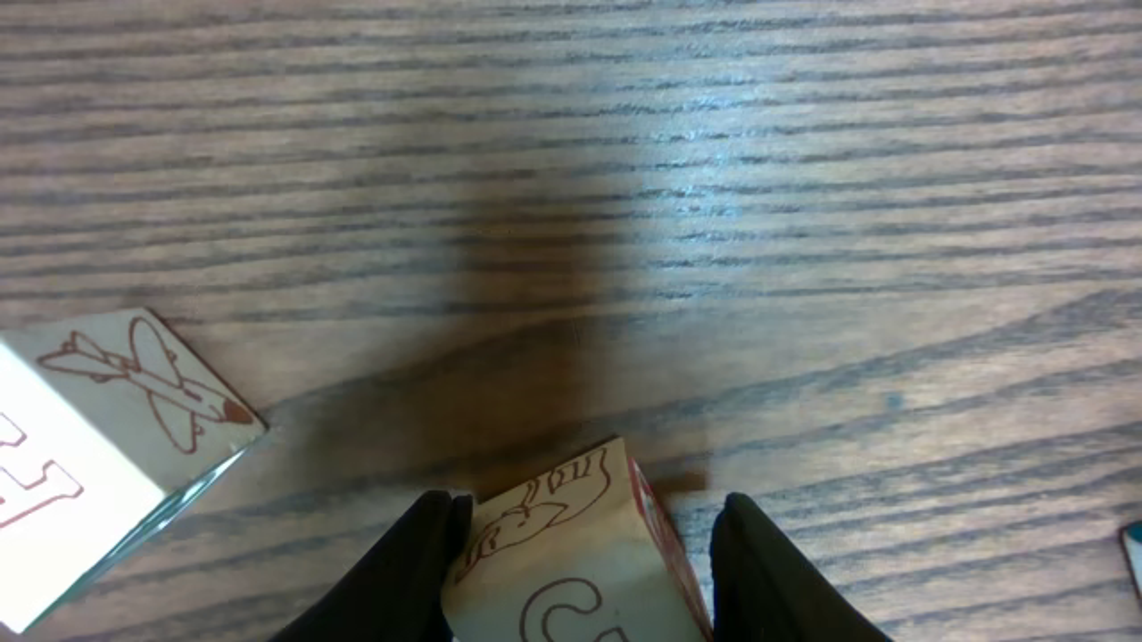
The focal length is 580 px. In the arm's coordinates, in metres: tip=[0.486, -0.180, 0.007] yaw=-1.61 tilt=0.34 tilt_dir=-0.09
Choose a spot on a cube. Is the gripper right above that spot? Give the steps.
Cube: at (573, 573)
Where the gripper would land: (566, 527)
Gap right in the image ≈ 0.000 m
Gap up in the image ≈ 0.002 m
Image right, in the arm's axes = (cos(yaw), sin(yaw)) = (cos(-1.61), sin(-1.61)) = (-0.039, -0.999)
Image up, in the arm's axes = (-sin(yaw), cos(yaw)) = (0.999, -0.039)
Move = gap right × image right + gap up × image up = 0.000 × (-0.039, -0.999) + 0.002 × (0.999, -0.039) = (0.002, 0.000) m
Goal = tip + move = (0.486, -0.180) + (0.002, 0.000) = (0.488, -0.180) m
Distance to move = √(0.002² + 0.000²) = 0.002 m
Lined up (within 0.02 m)? 0.002 < 0.02, so yes
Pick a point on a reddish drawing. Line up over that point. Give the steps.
Reddish drawing: at (188, 403)
Where the gripper would land: (566, 527)
Gap right in the image ≈ -0.061 m
Gap up in the image ≈ 0.020 m
Image right, in the arm's axes = (cos(yaw), sin(yaw)) = (cos(-1.61), sin(-1.61)) = (-0.039, -0.999)
Image up, in the arm's axes = (-sin(yaw), cos(yaw)) = (0.999, -0.039)
Move = gap right × image right + gap up × image up = -0.061 × (-0.039, -0.999) + 0.020 × (0.999, -0.039) = (0.022, 0.060) m
Goal = tip + move = (0.486, -0.180) + (0.022, 0.060) = (0.508, -0.120) m
Distance to move = √(0.022² + 0.060²) = 0.064 m
Lined up before the move (within 0.02 m)? 0.064 ≥ 0.02, so no
